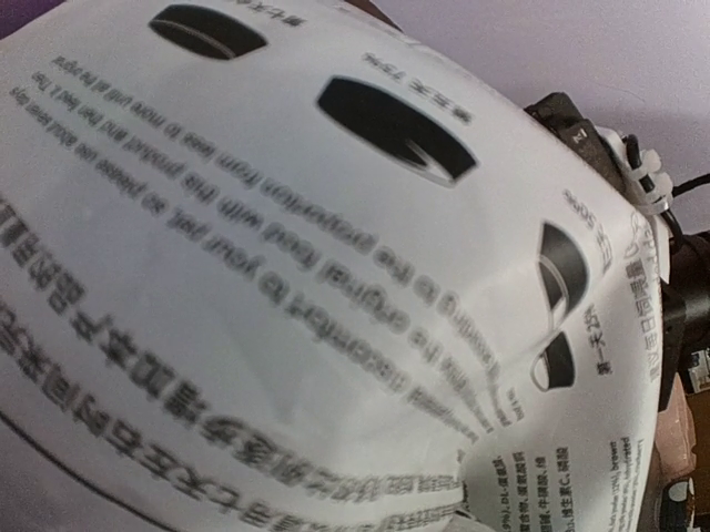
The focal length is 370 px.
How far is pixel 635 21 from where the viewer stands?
30.0cm

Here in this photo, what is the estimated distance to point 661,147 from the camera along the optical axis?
37.8cm

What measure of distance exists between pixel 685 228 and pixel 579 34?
1.084 feet

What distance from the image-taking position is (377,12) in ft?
1.236

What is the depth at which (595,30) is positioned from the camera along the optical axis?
0.335 m

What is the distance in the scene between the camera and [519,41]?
15.38 inches

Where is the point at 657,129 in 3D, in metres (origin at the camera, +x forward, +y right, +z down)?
(0.367, 0.392, -0.199)

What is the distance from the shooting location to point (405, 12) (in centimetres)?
42.6

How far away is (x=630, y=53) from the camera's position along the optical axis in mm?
329

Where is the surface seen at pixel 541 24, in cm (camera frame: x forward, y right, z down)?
(36.4, 22.5, -32.1)

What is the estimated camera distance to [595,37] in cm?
34.0

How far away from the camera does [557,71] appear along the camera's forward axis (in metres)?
0.392

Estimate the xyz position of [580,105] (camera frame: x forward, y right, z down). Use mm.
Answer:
(404, 287, -228)
